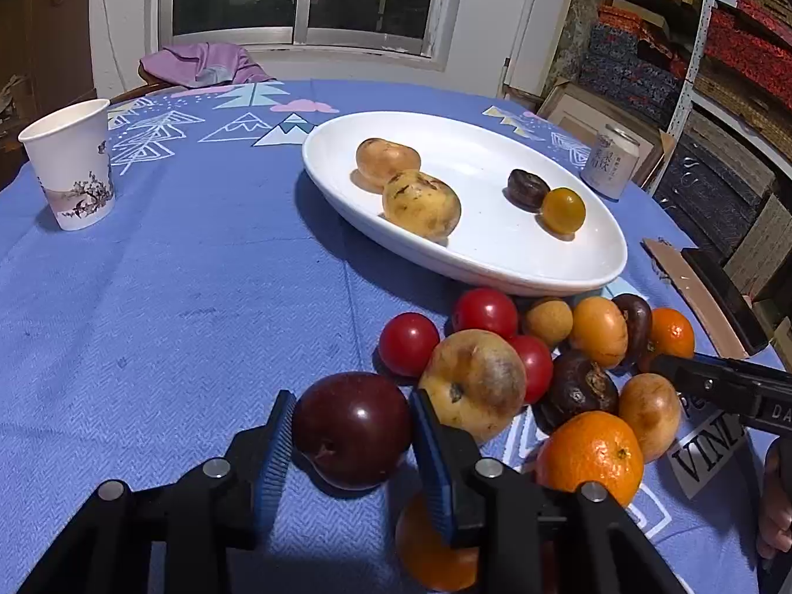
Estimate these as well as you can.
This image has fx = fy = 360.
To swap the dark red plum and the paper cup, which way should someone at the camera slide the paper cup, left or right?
right
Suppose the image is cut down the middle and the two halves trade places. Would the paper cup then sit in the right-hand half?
yes
